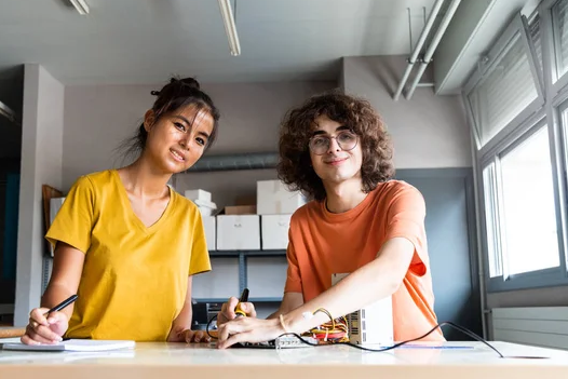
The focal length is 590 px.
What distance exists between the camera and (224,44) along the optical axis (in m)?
5.03

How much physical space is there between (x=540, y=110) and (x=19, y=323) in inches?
172

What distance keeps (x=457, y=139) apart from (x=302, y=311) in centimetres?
442

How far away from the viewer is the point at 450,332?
193 inches

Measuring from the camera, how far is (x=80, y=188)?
142 cm

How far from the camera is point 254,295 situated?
5.30 meters

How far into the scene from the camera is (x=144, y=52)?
515 centimetres

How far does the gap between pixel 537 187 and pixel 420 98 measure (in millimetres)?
1555

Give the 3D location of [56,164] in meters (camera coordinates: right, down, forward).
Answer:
(-2.17, -0.24, 5.68)

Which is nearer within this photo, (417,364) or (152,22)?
(417,364)

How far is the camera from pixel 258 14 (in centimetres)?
446

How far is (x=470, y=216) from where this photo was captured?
514 cm

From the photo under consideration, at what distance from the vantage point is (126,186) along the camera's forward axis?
1500mm

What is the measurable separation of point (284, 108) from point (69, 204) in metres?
4.56

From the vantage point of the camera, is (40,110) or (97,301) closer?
(97,301)

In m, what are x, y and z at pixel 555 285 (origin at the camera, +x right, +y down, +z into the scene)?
(1.63, 0.58, 3.55)

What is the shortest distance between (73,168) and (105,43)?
140 centimetres

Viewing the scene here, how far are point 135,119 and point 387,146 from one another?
4470mm

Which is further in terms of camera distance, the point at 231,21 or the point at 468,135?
the point at 468,135

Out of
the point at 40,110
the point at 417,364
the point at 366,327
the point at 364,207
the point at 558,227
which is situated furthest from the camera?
the point at 40,110

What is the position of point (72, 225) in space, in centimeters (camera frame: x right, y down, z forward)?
(-49, 8, 137)

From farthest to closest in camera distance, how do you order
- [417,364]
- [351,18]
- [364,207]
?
[351,18] → [364,207] → [417,364]

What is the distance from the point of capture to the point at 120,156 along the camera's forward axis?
18.4 feet
